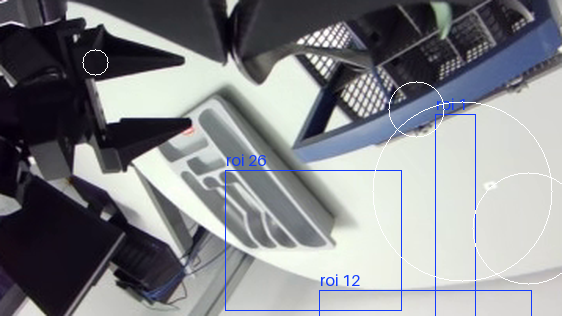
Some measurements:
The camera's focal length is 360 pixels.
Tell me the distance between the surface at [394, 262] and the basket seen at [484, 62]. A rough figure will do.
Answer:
25 in
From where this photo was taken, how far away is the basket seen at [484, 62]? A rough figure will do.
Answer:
6 in
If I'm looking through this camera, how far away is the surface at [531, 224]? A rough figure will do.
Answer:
18 in
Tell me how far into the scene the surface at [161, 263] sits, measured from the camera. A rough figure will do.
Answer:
53 in
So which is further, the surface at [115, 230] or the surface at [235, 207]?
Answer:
the surface at [115, 230]
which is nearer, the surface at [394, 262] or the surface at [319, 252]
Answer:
the surface at [394, 262]
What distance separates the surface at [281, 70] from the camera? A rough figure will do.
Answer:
19 in
